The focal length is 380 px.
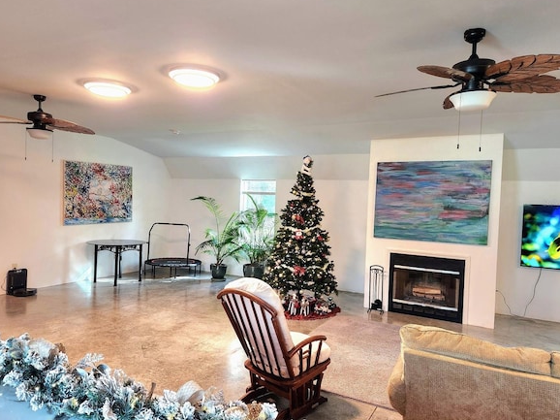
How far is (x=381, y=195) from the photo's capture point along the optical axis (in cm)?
576

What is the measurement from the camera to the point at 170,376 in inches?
133

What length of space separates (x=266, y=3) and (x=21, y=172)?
551cm

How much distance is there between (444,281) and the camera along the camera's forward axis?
549 centimetres

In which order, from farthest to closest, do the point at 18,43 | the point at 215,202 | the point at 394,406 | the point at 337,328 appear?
the point at 215,202, the point at 337,328, the point at 18,43, the point at 394,406

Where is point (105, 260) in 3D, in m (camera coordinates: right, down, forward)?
(-3.36, 0.96, 7.28)

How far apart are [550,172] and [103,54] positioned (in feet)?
18.5

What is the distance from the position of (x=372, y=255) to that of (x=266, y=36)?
13.5 feet

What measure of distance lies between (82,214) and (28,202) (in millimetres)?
974

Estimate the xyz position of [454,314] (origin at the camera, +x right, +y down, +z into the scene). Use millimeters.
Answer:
(2391, 1430, 5349)

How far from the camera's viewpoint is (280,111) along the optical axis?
454 cm

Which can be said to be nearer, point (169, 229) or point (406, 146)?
point (406, 146)

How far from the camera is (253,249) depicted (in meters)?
7.36

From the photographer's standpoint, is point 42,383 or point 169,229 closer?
point 42,383

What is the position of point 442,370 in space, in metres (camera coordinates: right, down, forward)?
(0.80, 0.79, 1.93)

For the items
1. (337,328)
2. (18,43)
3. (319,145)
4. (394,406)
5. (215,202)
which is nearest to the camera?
(394,406)

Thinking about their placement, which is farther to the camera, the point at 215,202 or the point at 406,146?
the point at 215,202

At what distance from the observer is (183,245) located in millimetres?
8607

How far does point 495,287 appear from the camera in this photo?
17.4 feet

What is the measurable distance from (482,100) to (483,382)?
159cm

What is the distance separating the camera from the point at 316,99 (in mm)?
4010

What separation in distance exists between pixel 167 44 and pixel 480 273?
4.71 meters

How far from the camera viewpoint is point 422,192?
5482 millimetres
